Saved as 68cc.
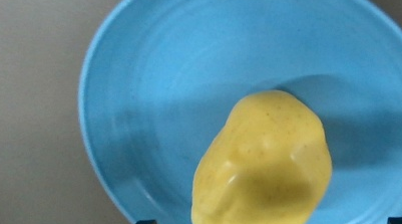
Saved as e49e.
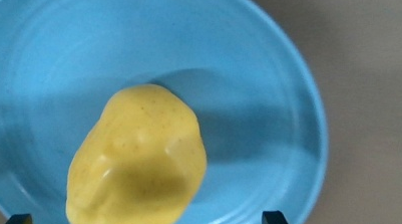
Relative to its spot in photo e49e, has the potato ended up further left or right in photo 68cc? right
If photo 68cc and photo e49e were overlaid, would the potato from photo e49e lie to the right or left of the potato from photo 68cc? left
